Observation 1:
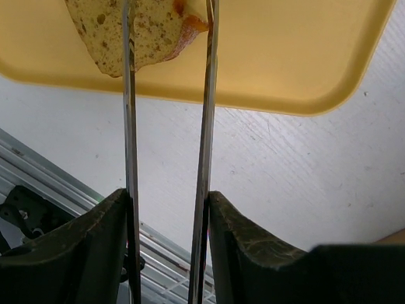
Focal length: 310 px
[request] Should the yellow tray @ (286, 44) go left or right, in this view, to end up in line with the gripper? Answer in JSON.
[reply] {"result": "left"}
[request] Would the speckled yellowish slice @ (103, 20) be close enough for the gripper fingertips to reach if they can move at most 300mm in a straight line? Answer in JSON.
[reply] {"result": true}
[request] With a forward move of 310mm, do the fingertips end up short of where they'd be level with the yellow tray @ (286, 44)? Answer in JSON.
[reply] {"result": false}
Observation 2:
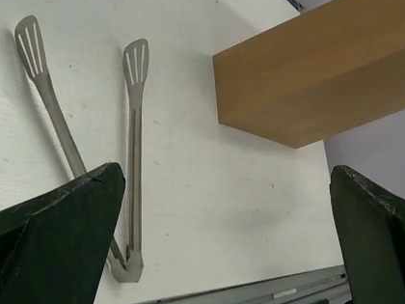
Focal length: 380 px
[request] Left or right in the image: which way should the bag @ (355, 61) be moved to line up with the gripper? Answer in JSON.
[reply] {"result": "left"}
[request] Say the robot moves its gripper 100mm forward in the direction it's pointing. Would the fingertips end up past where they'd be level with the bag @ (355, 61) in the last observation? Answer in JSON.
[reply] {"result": false}
